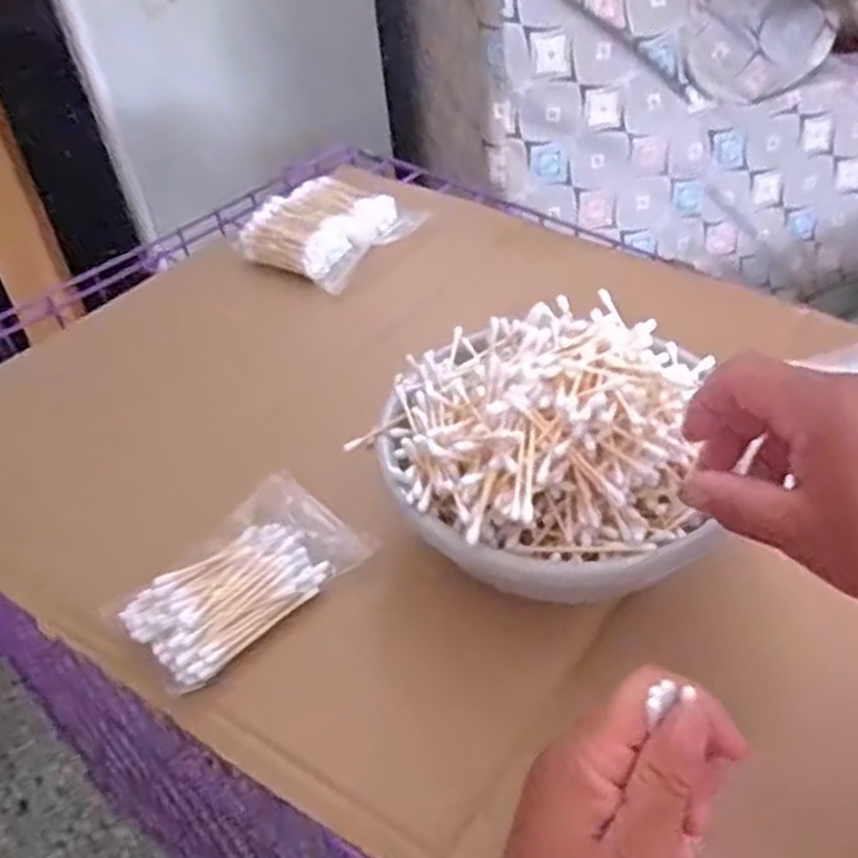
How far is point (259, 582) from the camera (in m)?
0.41
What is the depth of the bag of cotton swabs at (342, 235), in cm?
66.2
